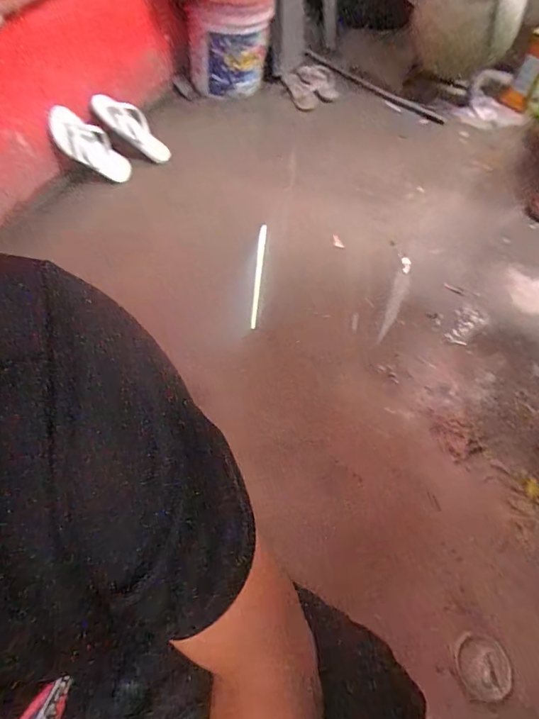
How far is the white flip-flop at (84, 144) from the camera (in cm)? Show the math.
Opposite edges: (47, 120), (131, 171)
Real size ≈ 25.8 cm
Size in the image = √((131 − 47)² + (171 − 120)²) = 98 px
Focal length ≈ 470 px
Distance = focal length × real size ÷ size in the image = 470 × 25.8 ÷ 98 = 123.7 cm
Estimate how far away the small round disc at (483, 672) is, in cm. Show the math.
Opposite edges: (483, 634), (483, 703)
Real size ≈ 11.6 cm
Size in the image = 703 − 634 = 69 px
Distance = focal length × real size ÷ size in the image = 470 × 11.6 ÷ 69 = 79.0 cm
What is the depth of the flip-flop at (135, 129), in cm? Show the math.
Opposite edges: (93, 96), (171, 156)
Real size ≈ 27.4 cm
Size in the image = √((171 − 93)² + (156 − 96)²) = 98 px
Distance = focal length × real size ÷ size in the image = 470 × 27.4 ÷ 98 = 131.4 cm
